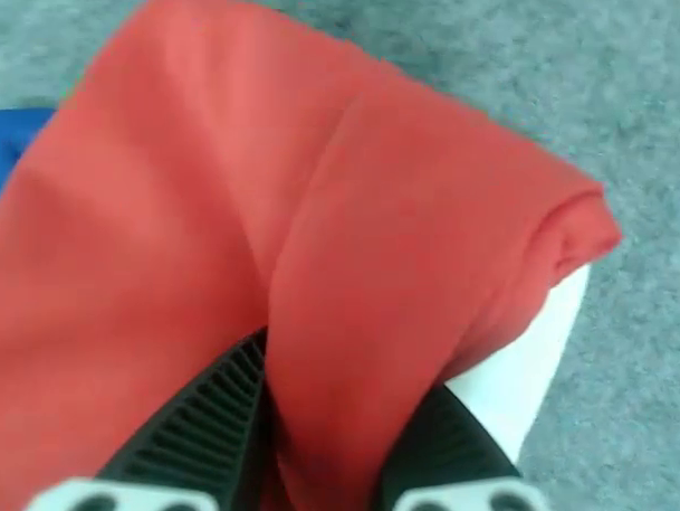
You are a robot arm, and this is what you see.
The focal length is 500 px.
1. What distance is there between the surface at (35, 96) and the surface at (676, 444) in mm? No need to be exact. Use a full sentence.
The actual distance between the surface at (35, 96) and the surface at (676, 444) is close to 265 mm.
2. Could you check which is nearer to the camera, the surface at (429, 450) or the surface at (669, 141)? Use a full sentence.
Of the surface at (669, 141) and the surface at (429, 450), the one nearer the lens is the surface at (429, 450).
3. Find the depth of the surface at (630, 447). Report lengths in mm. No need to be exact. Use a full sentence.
From the look of it, the surface at (630, 447) is 174 mm from the camera.
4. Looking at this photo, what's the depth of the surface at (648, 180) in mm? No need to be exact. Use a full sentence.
The camera is separated from the surface at (648, 180) by 186 mm.
